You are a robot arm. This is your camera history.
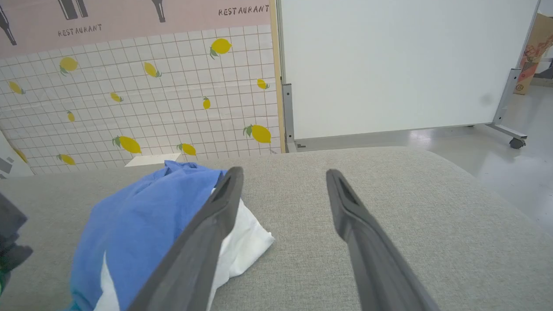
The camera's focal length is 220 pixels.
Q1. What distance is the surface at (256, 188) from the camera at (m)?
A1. 0.341m

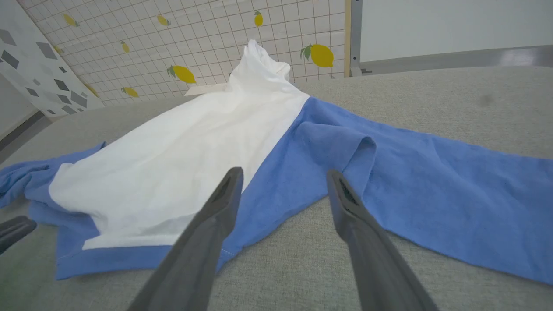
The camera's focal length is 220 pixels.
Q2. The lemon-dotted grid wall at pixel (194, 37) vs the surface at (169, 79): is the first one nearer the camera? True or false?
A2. true

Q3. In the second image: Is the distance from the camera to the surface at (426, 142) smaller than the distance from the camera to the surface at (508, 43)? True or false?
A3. true

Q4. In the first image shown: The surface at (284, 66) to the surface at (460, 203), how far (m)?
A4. 0.869m

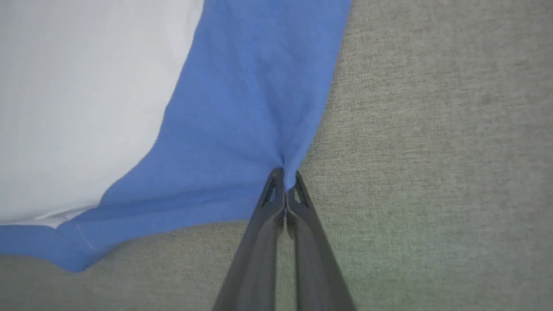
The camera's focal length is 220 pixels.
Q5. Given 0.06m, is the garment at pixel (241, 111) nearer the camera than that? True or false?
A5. false

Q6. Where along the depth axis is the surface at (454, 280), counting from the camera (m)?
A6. 0.112m

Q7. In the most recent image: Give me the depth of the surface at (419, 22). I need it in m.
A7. 0.115m

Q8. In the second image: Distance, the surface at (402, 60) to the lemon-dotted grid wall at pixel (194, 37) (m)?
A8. 0.872m

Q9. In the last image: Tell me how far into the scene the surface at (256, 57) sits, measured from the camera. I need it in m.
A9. 0.120m

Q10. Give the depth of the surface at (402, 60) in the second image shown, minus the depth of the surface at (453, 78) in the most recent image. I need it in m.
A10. 0.812m

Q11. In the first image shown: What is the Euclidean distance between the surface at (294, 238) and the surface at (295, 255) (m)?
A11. 0.022m

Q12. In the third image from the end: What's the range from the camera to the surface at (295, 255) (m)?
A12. 0.230m

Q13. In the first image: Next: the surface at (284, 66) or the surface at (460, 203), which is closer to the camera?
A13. the surface at (460, 203)

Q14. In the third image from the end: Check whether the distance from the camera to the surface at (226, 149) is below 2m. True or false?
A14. true

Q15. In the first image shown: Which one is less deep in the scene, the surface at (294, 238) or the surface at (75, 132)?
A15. the surface at (294, 238)

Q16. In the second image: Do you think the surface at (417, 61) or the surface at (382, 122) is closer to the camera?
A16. the surface at (382, 122)

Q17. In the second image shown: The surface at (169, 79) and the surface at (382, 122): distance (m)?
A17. 1.003m

